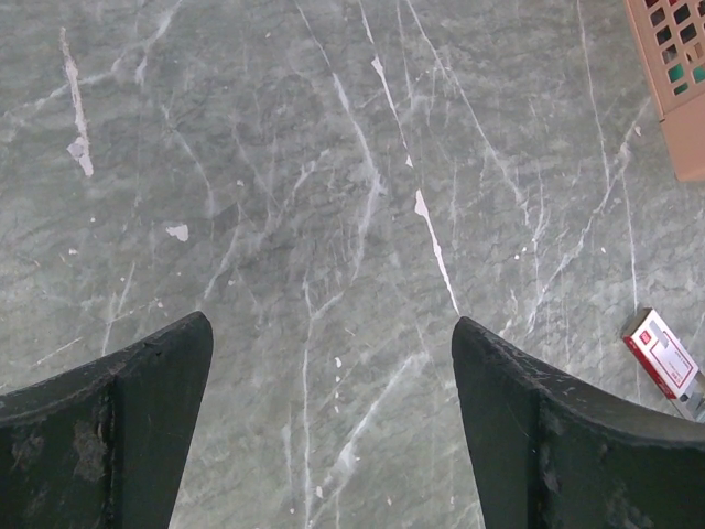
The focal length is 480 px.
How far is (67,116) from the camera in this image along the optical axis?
30.2 cm

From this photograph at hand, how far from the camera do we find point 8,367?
0.866 ft

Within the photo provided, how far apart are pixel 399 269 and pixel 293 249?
80 mm

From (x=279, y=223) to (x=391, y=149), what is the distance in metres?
0.110

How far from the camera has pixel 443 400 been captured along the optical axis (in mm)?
342

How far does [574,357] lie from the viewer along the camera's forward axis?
15.20 inches

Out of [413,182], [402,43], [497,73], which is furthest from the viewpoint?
[497,73]

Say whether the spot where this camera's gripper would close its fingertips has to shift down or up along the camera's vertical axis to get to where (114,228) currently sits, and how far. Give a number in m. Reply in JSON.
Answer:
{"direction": "up", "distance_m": 0.041}

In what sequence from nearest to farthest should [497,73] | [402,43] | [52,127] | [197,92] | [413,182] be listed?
[52,127]
[197,92]
[413,182]
[402,43]
[497,73]

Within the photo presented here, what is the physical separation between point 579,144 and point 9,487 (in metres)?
0.476

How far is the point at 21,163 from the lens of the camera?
0.945 feet

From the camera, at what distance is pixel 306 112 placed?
1.169 ft

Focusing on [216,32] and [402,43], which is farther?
[402,43]

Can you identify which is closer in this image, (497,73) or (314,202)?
(314,202)

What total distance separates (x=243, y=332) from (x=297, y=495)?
10.8 centimetres

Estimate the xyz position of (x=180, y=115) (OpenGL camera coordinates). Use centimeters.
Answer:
(-11.9, 10.3, -32.6)

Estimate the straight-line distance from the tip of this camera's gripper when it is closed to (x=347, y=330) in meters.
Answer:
0.184

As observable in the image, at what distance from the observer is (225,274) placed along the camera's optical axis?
0.312 m

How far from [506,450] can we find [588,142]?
1.382ft

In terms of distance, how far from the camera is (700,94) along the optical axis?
17.39 inches

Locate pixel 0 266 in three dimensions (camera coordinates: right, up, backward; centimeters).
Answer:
(-20.5, -0.1, -27.3)

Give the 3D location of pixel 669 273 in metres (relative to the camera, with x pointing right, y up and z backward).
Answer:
(0.294, -0.009, -0.440)

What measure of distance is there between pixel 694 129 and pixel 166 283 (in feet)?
1.602

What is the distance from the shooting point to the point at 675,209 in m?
0.461

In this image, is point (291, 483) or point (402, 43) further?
point (402, 43)

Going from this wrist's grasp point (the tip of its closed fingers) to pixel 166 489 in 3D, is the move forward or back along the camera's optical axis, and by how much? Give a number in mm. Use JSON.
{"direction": "back", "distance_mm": 35}

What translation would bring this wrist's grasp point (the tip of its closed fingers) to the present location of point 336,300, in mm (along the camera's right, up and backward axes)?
(-4, -7, -184)
